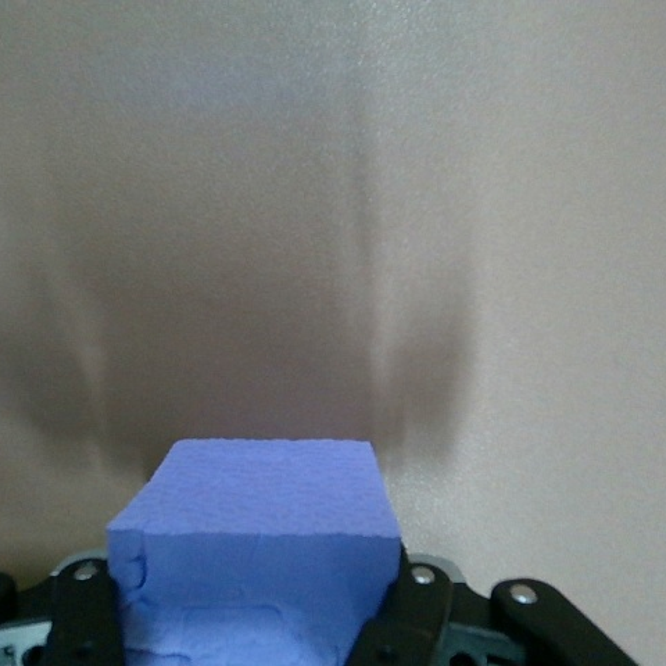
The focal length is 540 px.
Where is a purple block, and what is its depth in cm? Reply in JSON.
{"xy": [257, 548], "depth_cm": 10.6}
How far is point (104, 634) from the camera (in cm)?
8.7
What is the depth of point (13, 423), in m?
0.165
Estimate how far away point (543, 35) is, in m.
0.137
